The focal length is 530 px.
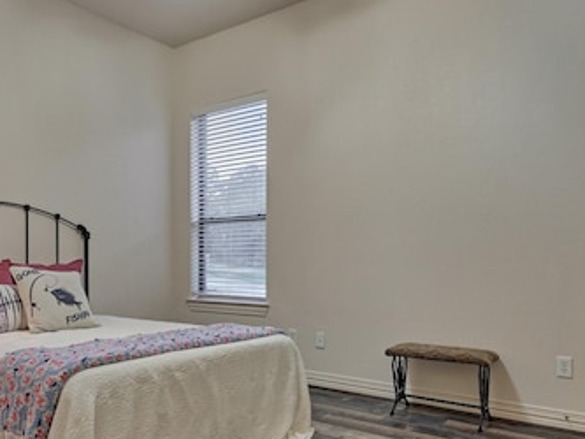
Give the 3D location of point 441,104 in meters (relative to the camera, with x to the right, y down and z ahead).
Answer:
(0.97, -0.75, 3.70)

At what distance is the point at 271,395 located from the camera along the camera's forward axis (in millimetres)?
2757

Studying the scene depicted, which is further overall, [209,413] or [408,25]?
[408,25]

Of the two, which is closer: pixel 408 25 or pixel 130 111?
pixel 408 25

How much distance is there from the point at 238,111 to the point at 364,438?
2.94 meters

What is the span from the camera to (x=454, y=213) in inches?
142

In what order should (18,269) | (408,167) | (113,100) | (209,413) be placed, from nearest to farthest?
1. (209,413)
2. (18,269)
3. (408,167)
4. (113,100)

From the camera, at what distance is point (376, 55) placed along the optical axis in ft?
13.1

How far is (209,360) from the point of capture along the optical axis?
2386 millimetres

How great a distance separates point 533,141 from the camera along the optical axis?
3371 mm

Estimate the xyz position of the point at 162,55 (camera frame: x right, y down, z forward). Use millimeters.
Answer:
(-1233, -1526, 5039)

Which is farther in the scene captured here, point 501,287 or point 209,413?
point 501,287

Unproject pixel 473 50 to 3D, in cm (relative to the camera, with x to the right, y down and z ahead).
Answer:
(113, -106, 360)

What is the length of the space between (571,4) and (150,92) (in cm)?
328

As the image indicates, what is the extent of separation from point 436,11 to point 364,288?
193 cm

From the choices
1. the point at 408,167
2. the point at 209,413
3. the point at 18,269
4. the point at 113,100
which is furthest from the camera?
the point at 113,100

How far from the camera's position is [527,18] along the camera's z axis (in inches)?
135

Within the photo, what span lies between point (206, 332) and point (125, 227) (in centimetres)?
214

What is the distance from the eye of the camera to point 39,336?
274cm

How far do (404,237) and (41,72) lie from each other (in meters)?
2.94

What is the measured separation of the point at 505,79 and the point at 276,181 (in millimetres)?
1774

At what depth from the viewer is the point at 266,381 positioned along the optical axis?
273 cm

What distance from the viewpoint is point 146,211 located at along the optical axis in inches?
188
